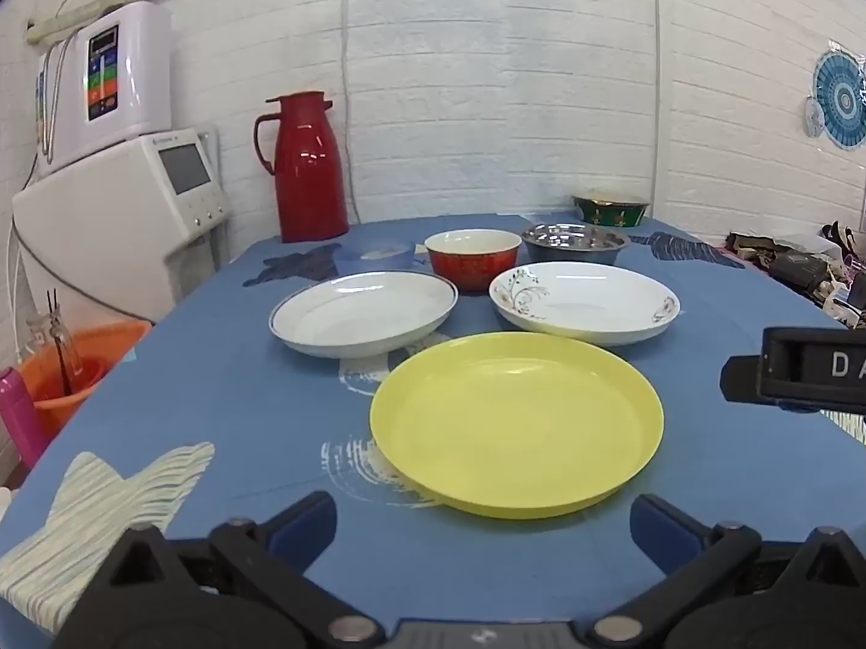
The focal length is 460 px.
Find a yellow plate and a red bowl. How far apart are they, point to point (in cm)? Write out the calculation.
Yellow plate: at (495, 425), depth ≈ 29.0 cm
Red bowl: at (468, 257), depth ≈ 44.1 cm
Gap across the image ≈ 15.5 cm
Depth gap = 44.1 − 29.0 = 15.1 cm
Straight-line distance = √(gap across the image² + depth gap²) = √(15.5² + 15.1²) = 21.6 cm
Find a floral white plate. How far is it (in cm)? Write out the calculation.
Location: (600, 304)
Edge pixels: (491, 282), (674, 319)
Span in pixels = √((674 − 491)² + (319 − 282)²) = 187 px
Physical span ≈ 17.6 cm
Distance from the camera = focal length × physical span / span in pixels = 460 × 17.6 / 187 = 43.3 cm
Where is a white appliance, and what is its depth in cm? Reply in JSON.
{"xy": [120, 222], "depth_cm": 55.4}
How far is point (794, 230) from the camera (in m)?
1.027
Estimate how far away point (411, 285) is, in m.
0.451
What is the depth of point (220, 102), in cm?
67.3
